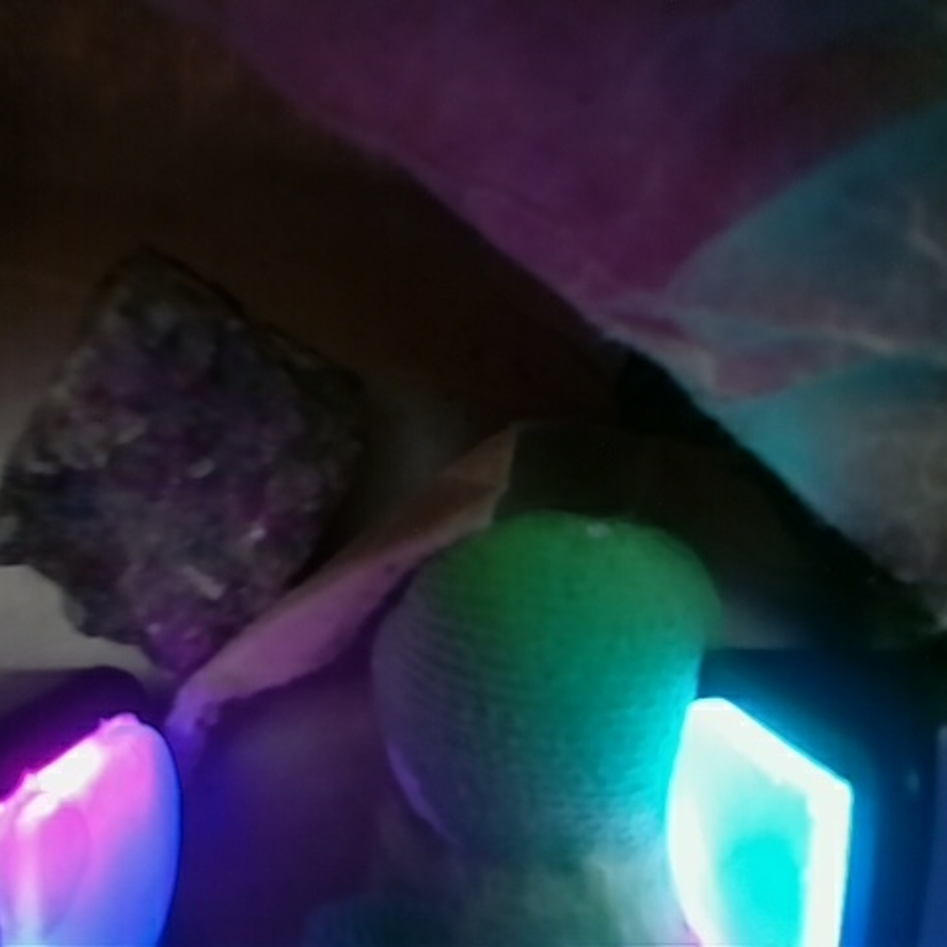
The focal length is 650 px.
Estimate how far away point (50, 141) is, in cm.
7.1
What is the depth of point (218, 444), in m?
0.051
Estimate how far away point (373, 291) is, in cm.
7.7
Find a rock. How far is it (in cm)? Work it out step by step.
Pixel: (180, 464)
Endpoints: (41, 399), (313, 547)
Span in the image = sqrt((313 - 41)^2 + (547 - 399)^2) = 310 px
Physical span: about 2.4 cm
Depth = focal length * physical span / span in the image = 650 * 2.4 / 310 = 5.0 cm
